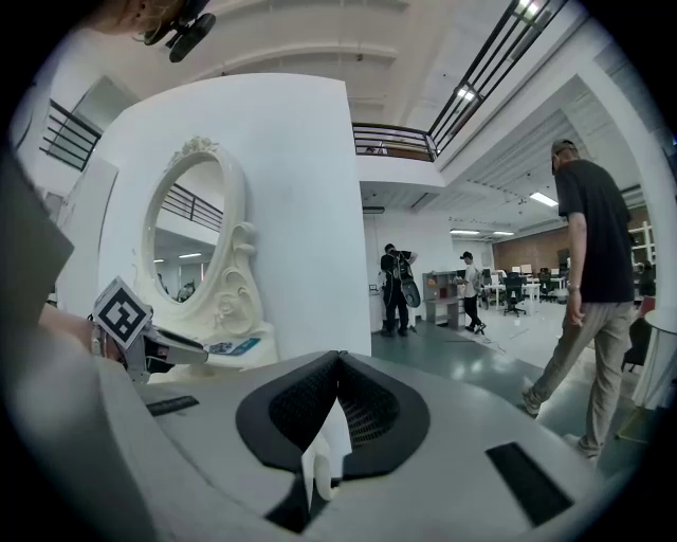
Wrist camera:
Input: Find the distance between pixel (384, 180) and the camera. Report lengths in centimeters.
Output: About 214.3 centimeters.
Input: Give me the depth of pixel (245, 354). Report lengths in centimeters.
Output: About 29.8 centimeters.
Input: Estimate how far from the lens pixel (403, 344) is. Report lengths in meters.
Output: About 2.245 meters.
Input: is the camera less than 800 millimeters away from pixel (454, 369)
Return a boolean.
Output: False
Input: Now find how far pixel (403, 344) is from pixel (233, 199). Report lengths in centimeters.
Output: About 263.8 centimeters.
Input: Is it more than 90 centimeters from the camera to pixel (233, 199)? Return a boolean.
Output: False
